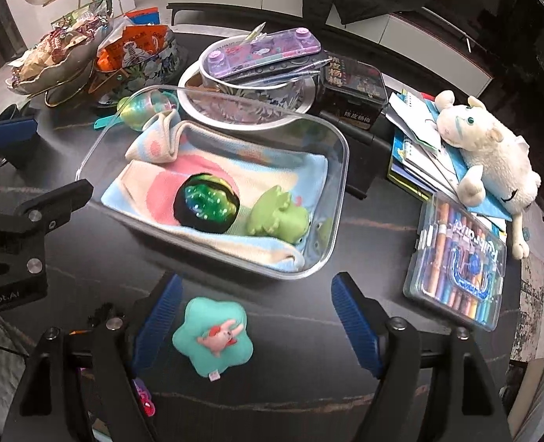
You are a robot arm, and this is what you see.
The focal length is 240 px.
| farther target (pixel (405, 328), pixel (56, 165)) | pixel (56, 165) |
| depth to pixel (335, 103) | 0.300 m |
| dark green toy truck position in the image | dark green toy truck not visible |
